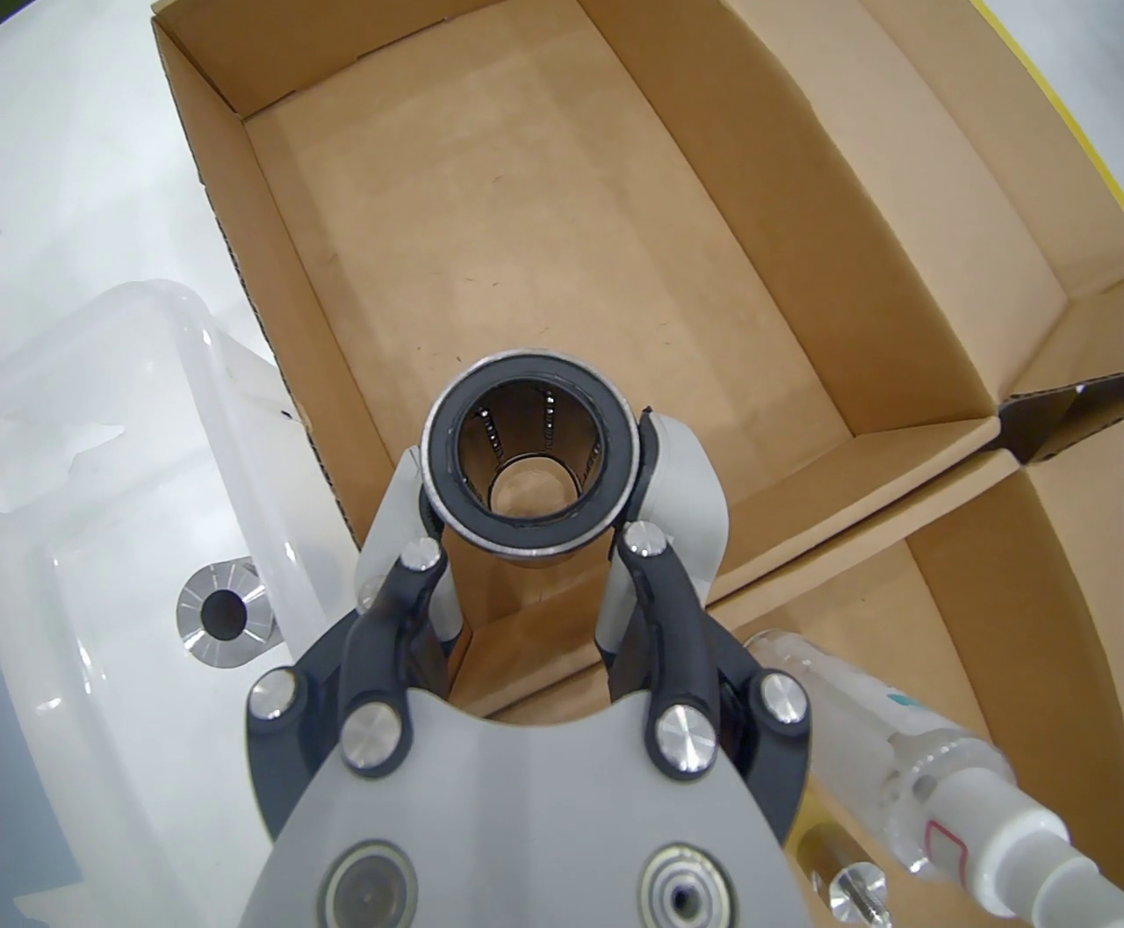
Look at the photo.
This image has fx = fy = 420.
What's the actual width across the short metal cylinder at (521, 488)? Answer: About 5.4cm.
Estimate the distance from the camera to the short metal cylinder at (521, 488). Answer: About 19.2cm.
How far is the cardboard box at (739, 207) from where the picture was taken? Answer: About 19.2cm.
